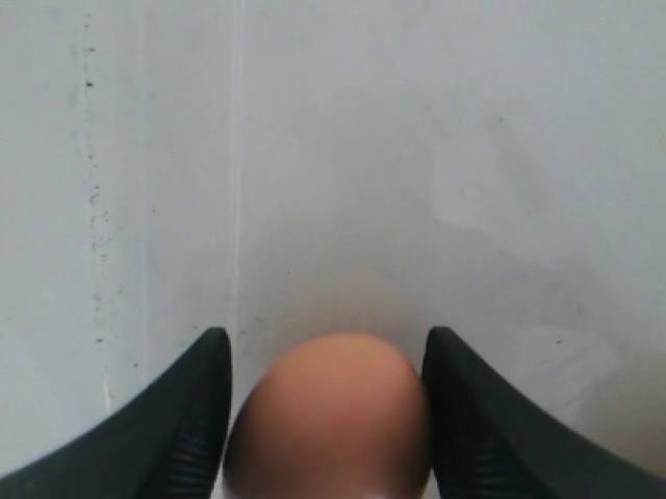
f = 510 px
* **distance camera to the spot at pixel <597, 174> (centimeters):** 12.1
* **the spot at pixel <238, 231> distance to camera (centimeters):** 13.3
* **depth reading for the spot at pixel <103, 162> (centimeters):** 13.4
